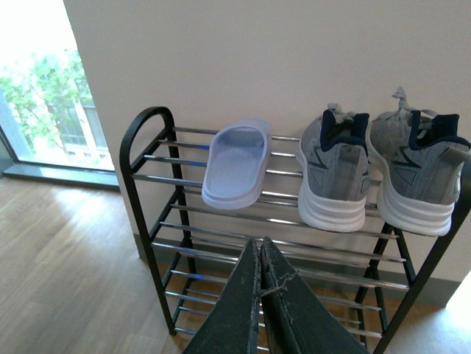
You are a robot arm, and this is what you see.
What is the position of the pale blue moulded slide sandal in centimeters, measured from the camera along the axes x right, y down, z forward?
[0.9, -5.5, 49.7]

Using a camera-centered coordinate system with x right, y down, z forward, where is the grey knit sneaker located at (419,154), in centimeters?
[20.3, -2.8, 32.0]

